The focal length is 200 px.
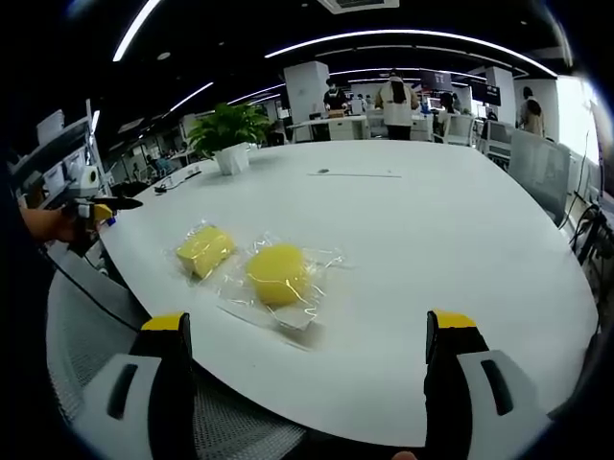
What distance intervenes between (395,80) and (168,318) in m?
2.860

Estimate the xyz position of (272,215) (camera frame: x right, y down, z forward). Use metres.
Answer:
(-0.078, -0.024, 0.440)

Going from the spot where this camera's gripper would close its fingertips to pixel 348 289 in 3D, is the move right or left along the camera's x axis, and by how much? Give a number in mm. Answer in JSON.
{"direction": "right", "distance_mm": 39}

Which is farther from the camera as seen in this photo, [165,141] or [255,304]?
[165,141]

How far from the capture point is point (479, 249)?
235mm

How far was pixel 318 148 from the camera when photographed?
3.231ft

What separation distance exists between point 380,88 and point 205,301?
2895 millimetres

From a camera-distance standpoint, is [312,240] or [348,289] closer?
[348,289]

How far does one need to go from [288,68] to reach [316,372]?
255.19 inches

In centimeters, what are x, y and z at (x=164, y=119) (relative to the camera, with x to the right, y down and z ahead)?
(-445.1, -330.6, 441.4)

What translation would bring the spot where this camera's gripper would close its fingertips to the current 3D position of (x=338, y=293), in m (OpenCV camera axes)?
(0.025, 0.028, 0.110)

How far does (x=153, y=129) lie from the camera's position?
4.253 metres

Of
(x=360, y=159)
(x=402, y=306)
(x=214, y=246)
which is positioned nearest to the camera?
(x=402, y=306)

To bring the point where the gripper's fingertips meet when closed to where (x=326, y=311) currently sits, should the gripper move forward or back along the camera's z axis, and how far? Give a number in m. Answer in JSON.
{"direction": "forward", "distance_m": 0.090}

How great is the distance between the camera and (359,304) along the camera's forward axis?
0.219 meters

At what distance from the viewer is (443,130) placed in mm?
1995

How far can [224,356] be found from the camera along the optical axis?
180 millimetres

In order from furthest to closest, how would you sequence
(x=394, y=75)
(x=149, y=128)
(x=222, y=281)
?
(x=149, y=128)
(x=394, y=75)
(x=222, y=281)

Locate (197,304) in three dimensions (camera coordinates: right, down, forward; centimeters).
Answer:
(-16.5, 11.6, 25.1)

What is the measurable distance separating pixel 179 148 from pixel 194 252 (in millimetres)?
6329

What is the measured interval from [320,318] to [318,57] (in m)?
6.272

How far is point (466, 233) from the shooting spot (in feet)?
0.893

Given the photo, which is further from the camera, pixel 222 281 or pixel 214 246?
pixel 214 246

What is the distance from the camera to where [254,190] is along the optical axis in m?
0.605

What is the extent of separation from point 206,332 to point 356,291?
0.652 ft

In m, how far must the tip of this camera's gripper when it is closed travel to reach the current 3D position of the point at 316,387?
0.097

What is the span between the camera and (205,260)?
1.009ft
